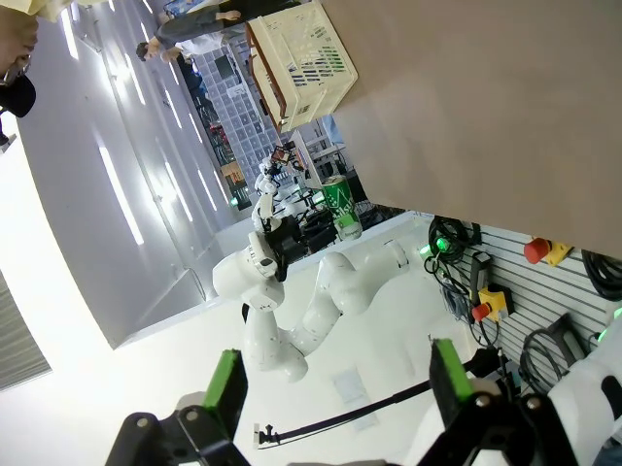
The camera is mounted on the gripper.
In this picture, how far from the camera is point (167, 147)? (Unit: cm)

Its depth is about 498.9 centimeters.

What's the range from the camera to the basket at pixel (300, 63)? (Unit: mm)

It's 785 millimeters away.

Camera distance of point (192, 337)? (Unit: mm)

Its depth is about 2065 millimeters.

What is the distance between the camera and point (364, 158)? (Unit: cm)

Depth: 107.0 centimeters.

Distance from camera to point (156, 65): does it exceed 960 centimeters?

no

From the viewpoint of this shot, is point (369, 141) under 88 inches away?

yes

